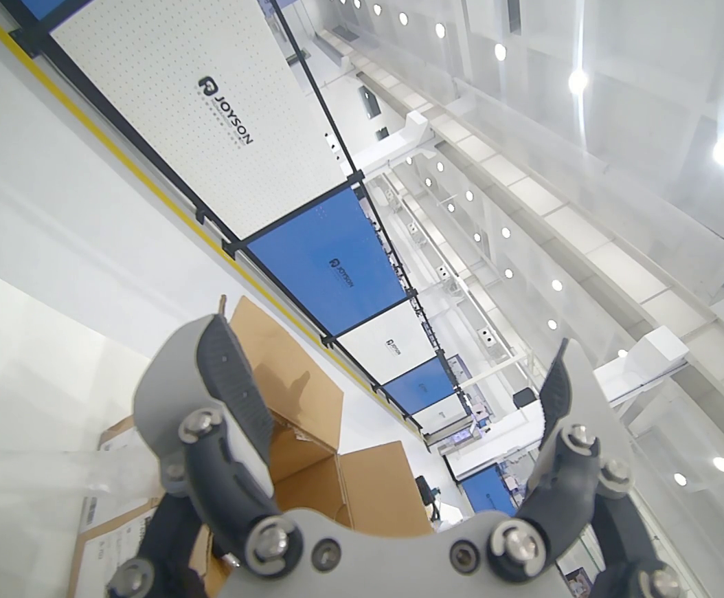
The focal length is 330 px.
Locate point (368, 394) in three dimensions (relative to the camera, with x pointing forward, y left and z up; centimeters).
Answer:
(432.1, -9.0, -127.9)

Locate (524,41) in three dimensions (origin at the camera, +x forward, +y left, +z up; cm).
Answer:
(521.8, -262.1, 422.9)

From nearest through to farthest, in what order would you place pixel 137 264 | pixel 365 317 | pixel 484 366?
pixel 137 264
pixel 365 317
pixel 484 366

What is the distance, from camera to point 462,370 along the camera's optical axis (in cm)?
734.2

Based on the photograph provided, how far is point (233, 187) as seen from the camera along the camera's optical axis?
2.33 metres

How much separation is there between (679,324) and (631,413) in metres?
2.67

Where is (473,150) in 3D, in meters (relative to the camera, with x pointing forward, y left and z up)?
(7.141, -2.420, 3.230)

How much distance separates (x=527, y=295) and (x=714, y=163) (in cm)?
448.5

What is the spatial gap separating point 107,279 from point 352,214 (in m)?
1.72

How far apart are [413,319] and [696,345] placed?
4046mm

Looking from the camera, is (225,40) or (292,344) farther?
(225,40)

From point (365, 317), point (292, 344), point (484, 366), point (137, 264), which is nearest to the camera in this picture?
point (292, 344)

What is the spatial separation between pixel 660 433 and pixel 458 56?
8.60 meters

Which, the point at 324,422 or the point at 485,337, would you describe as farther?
the point at 485,337

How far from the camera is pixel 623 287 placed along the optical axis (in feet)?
15.77

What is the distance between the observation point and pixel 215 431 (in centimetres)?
8.0

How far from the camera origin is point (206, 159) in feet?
7.14

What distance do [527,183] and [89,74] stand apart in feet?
21.77

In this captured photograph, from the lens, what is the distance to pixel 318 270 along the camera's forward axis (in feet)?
9.80

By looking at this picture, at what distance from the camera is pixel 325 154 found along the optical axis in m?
2.33

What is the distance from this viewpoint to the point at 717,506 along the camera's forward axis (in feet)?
14.59

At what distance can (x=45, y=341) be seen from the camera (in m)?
0.40
